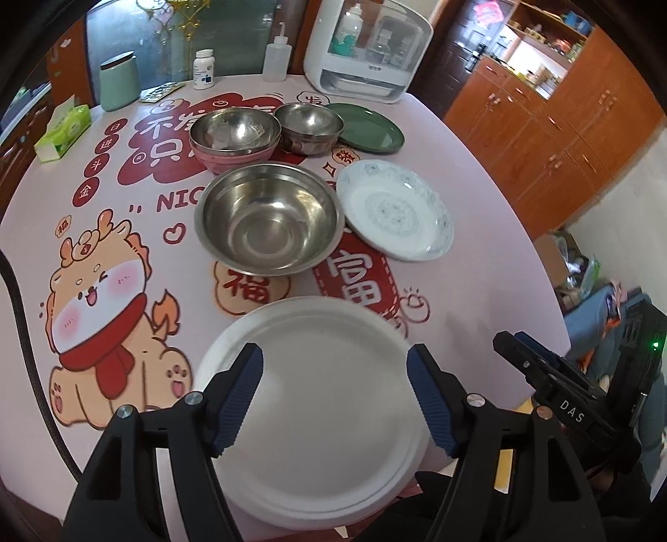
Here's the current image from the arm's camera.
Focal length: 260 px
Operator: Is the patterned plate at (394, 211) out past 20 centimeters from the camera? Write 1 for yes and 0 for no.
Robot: 1
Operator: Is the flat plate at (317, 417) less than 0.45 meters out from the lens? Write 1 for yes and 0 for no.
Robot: 1
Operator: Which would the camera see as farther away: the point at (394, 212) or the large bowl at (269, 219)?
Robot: I'd go with the point at (394, 212).
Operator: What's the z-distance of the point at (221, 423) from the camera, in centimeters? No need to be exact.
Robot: The camera is 7 centimeters from the point at (221, 423).
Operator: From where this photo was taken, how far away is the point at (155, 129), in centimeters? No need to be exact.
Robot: Around 33 centimeters.
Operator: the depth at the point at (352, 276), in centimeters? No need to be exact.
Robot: Its depth is about 29 centimeters.
